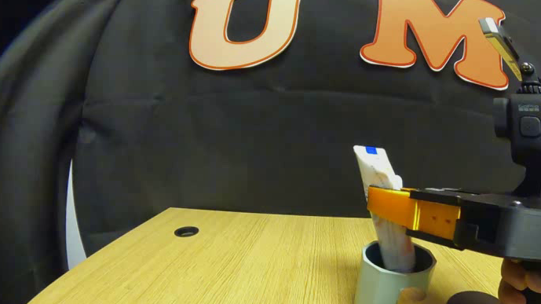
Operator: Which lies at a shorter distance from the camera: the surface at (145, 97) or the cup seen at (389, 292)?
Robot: cup seen at (389, 292)
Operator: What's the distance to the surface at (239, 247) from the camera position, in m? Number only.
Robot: 0.442
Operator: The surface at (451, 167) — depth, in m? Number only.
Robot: 0.491
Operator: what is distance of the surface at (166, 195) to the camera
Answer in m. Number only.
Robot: 0.649
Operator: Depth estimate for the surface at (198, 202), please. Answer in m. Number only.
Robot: 0.636
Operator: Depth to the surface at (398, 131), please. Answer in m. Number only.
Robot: 0.503
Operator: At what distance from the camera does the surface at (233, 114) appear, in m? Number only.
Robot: 0.568
